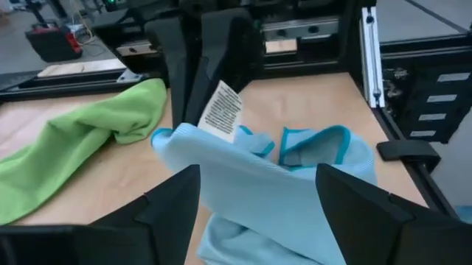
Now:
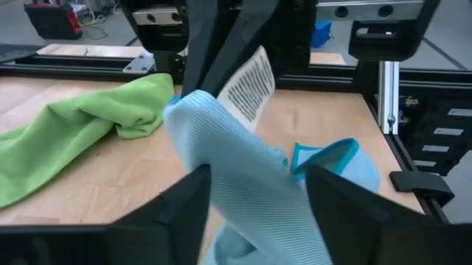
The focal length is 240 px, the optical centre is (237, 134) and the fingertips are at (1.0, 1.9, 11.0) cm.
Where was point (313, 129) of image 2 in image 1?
[301, 111]
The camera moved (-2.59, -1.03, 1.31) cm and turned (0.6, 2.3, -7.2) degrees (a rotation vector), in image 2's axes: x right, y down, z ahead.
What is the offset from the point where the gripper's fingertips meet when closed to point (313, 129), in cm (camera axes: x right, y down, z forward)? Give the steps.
In image 1: (301, 111)
Lens distortion: small
Corrected for the turn = (301, 111) rotated by (-0.6, -2.3, 7.2) degrees = (293, 121)
Parallax in x = 293 - 313 = -20 px
Pixels from centre = 293 - 237 = 56 px
Depth = (focal length * move right - pixels from centre * move ahead) / parallax = (240 * (-2.59) - 56 * 1.31) / (-20) = (-621.6 - 73.36) / (-20) = -694.96 / (-20) = 34.7 cm
Right of the camera = (x - centre x) * depth / focal length = (313 - 237) * 34.7 / 240 = 11.0 cm
Down from the camera = (y - centre y) * depth / focal length = (129 - 134) * 34.7 / 240 = -0.7 cm
Offset = (right, down, depth) - fingertips = (11.0, -0.7, 34.7) - (1.0, 1.9, 11.0) = (10.0, -2.6, 23.7) cm
Between the fingers? no
